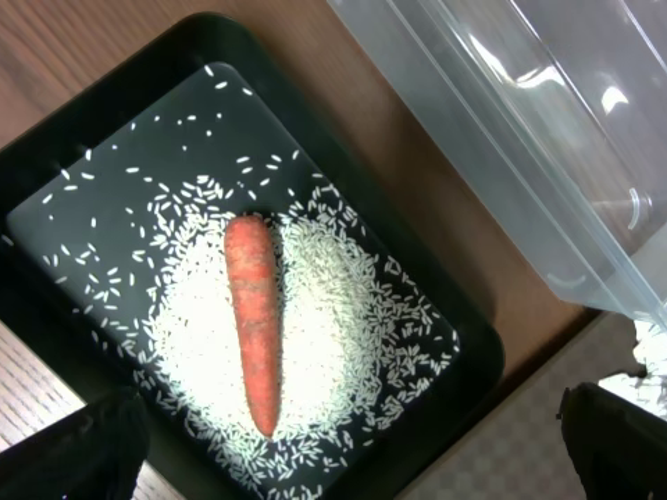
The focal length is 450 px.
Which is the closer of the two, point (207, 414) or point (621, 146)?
point (207, 414)

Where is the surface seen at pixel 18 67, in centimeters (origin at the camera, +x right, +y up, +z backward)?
(-17.7, 10.3, -25.9)

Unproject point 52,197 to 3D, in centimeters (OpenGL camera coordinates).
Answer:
(-15.9, 3.0, -26.1)

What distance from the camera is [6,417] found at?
0.26 meters

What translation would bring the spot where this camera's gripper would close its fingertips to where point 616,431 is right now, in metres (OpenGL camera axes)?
(0.044, 0.004, 0.022)

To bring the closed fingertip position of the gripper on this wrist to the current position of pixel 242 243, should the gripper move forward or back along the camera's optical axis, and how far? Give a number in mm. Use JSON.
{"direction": "forward", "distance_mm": 164}

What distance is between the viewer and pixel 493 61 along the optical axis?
313mm

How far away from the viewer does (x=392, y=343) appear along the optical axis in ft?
0.97

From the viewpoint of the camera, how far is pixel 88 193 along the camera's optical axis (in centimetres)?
26.4

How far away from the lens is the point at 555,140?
12.62 inches

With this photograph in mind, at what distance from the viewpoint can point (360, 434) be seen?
0.29 metres

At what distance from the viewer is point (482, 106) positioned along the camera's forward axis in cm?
22.7

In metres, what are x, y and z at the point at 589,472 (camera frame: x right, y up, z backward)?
(0.047, -0.041, -0.081)

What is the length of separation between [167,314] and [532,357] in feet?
0.82

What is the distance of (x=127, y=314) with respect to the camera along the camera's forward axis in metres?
0.27

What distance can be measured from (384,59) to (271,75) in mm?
73

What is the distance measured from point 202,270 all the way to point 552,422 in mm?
266

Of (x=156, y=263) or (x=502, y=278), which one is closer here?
(x=156, y=263)

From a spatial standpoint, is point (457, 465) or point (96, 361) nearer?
point (96, 361)

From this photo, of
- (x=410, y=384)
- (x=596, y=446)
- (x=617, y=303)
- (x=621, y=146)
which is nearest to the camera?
(x=596, y=446)

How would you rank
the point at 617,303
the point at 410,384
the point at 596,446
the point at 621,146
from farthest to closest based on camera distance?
1. the point at 621,146
2. the point at 410,384
3. the point at 617,303
4. the point at 596,446

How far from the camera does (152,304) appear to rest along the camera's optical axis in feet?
0.88

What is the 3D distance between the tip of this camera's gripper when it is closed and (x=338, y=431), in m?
0.21

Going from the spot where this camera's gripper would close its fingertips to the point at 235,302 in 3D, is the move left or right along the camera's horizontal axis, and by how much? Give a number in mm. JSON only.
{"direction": "left", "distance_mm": 59}

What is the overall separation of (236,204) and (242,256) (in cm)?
3.8

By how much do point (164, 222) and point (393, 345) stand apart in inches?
6.38

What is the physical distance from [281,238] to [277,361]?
0.08 m
